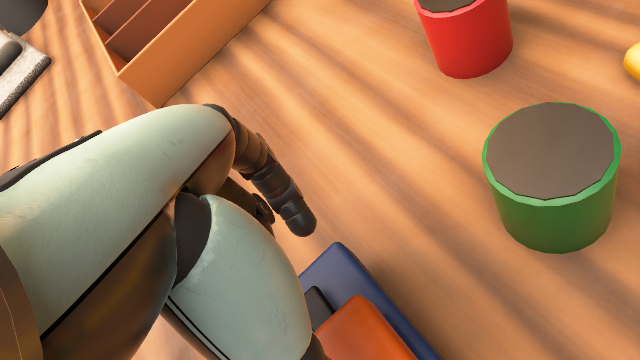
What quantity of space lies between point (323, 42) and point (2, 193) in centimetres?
32.6

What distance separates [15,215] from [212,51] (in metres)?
0.407

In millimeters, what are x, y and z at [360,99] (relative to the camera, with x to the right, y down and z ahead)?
(30, -60, 310)

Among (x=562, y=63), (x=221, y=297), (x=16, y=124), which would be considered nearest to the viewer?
(x=221, y=297)

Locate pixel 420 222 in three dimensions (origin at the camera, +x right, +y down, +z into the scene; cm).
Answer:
(5.8, 2.4, 24.0)

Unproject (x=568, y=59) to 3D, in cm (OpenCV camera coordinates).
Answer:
(14.6, -7.1, 24.5)

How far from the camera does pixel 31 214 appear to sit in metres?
0.062

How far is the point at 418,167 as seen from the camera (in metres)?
0.258

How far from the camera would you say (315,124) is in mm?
320

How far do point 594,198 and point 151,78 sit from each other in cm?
39.5

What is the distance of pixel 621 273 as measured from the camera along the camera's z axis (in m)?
0.183

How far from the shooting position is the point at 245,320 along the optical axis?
0.294 ft

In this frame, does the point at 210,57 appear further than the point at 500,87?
Yes

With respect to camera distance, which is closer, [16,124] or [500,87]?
[500,87]

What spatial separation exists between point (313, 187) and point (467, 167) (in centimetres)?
10.3

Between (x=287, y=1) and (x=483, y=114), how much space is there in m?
0.261

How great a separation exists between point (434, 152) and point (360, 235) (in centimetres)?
6.9

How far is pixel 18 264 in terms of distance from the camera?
0.056 meters

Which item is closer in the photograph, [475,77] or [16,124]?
[475,77]

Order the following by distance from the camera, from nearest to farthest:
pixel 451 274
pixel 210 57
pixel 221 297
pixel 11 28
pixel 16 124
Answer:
pixel 221 297 → pixel 451 274 → pixel 210 57 → pixel 16 124 → pixel 11 28

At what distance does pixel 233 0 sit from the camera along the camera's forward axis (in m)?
0.420

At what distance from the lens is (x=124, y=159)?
0.082m

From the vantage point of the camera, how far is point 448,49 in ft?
0.840
